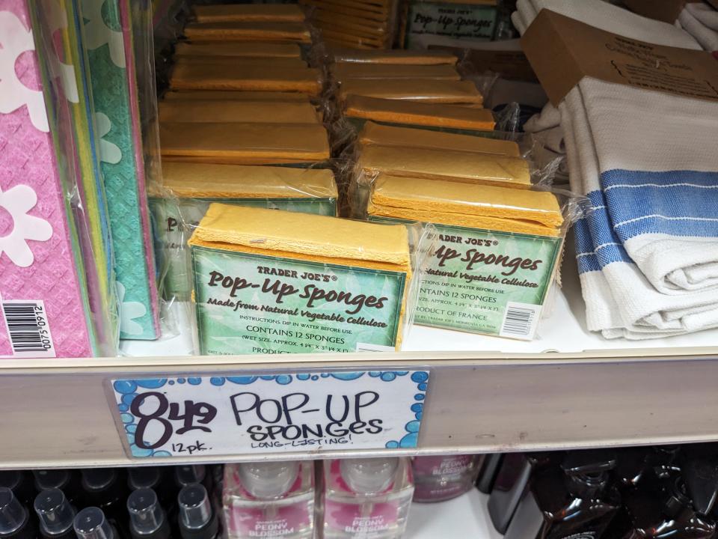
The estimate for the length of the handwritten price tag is 153 mm.
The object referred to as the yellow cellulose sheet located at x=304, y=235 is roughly 106 mm long.
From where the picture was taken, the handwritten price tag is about 470 mm away.
